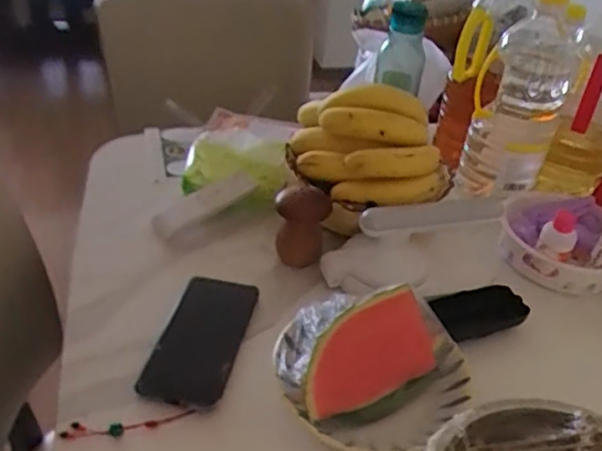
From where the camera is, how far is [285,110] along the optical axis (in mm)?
1220

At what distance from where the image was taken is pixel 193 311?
2.024ft

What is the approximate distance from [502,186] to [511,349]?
234 mm

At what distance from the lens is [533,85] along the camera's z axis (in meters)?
0.679

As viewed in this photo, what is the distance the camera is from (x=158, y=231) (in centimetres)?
72.4

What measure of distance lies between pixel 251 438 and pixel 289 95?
0.801 metres

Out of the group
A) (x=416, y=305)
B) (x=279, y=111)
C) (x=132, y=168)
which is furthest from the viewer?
(x=279, y=111)

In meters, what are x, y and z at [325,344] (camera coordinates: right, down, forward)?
(0.021, 0.102, 0.528)

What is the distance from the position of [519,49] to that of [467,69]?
9.4cm

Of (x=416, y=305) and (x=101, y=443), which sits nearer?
(x=101, y=443)

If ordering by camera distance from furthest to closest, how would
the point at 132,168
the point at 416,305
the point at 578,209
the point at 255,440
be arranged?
the point at 132,168 > the point at 578,209 > the point at 416,305 > the point at 255,440

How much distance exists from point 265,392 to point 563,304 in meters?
0.347

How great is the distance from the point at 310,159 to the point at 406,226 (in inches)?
5.45

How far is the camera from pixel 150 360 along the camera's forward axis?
573 mm

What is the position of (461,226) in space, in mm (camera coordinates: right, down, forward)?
(178, 1, 675)

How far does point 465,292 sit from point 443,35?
2.773 ft

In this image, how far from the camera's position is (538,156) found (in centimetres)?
75.7

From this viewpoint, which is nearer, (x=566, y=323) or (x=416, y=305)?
(x=416, y=305)

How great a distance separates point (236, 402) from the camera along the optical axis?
1.730ft

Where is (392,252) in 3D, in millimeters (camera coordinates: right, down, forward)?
(98, 29, 652)

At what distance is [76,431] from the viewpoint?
0.511m

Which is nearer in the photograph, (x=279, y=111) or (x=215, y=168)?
(x=215, y=168)

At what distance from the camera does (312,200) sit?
2.205ft
